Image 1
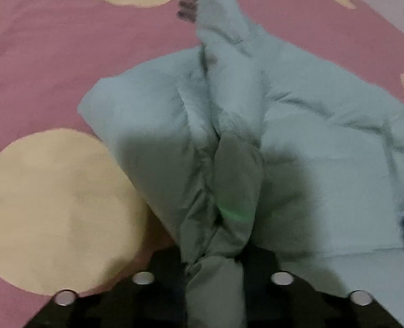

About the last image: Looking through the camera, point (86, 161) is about 14.2 centimeters away.
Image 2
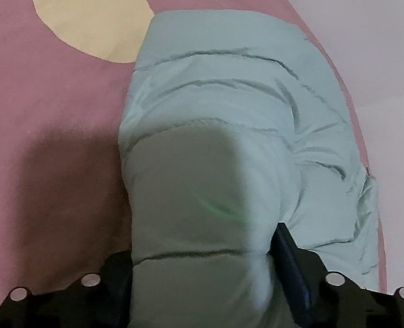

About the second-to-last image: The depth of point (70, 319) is 5.7 centimeters.
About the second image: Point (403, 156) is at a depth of 73.3 centimeters.
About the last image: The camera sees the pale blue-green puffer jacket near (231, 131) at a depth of 11.1 centimeters.
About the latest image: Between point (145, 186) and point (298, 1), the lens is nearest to point (145, 186).
